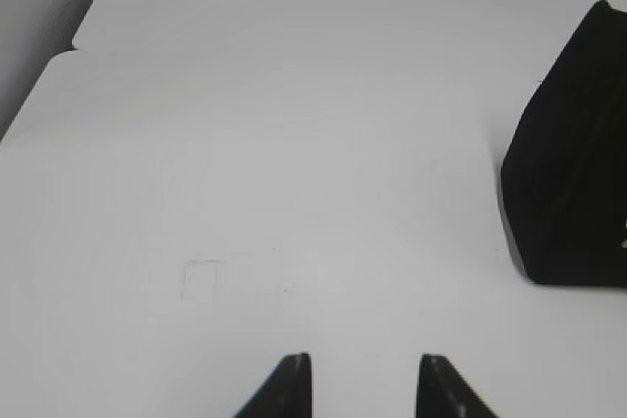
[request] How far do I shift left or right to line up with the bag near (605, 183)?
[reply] 162 mm right
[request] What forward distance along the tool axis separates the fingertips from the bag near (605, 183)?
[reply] ~256 mm
